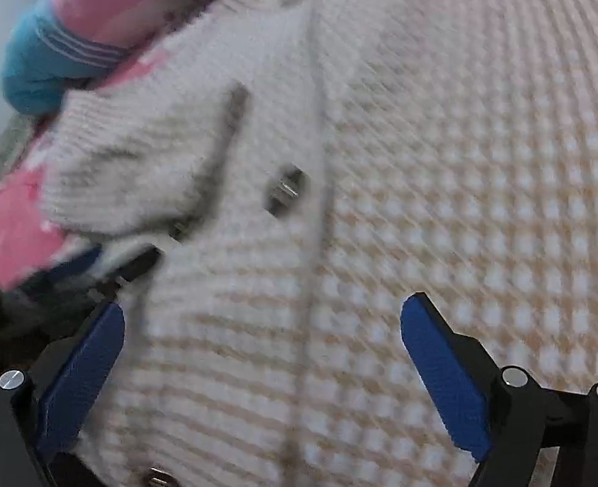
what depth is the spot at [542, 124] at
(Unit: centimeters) Estimated at 12.5 cm.
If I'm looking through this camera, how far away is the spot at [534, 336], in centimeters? The camera is 10.0 cm from the spot at [534, 336].
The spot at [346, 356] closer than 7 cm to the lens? No
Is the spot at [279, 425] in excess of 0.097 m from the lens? Yes
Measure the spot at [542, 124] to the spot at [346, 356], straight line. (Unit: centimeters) About 12.1 cm apart.
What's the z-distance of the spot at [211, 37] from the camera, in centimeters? It's about 36.1 cm away.
